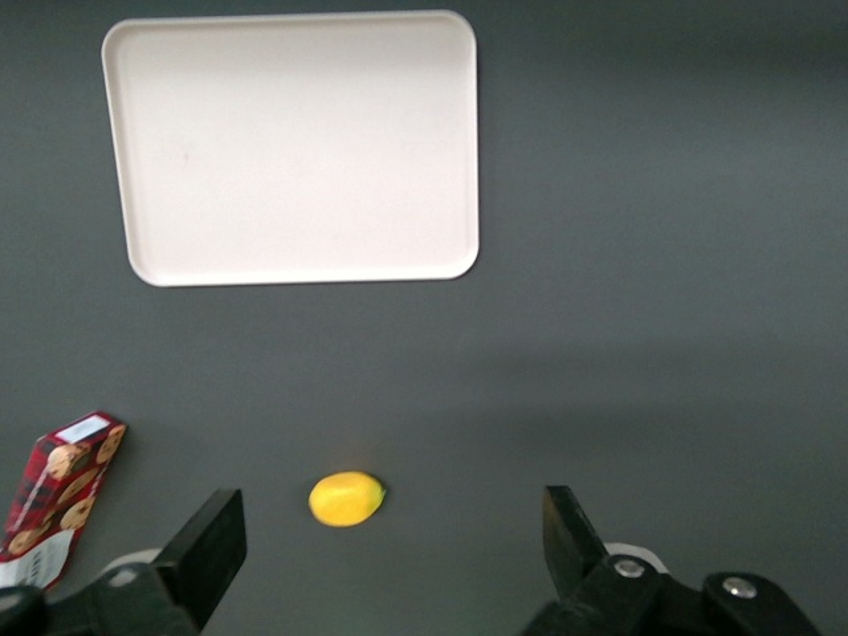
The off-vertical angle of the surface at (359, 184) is 90 degrees.
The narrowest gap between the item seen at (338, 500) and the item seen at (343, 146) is 9 inches.
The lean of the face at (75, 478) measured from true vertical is 9 degrees.
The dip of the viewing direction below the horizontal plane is 80 degrees.
